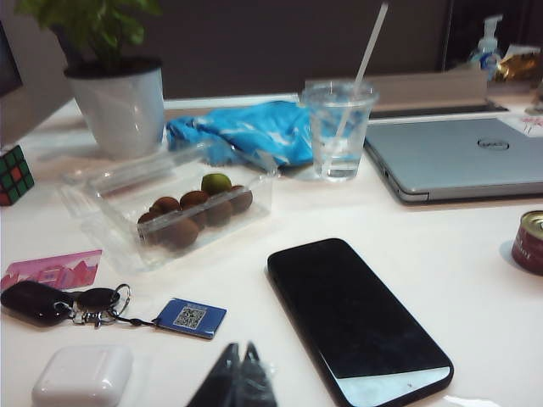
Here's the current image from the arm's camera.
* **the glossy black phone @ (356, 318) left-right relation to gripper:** right
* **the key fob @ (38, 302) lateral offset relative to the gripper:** 19 centimeters left
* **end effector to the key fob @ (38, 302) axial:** 17 centimeters
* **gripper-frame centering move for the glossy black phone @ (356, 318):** 7 centimeters right, then 14 centimeters down
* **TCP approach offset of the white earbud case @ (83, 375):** 10 centimeters
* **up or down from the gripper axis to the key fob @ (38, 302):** down
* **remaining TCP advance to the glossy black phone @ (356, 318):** 15 centimeters
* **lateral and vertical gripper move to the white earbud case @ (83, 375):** 11 centimeters left, then 13 centimeters down
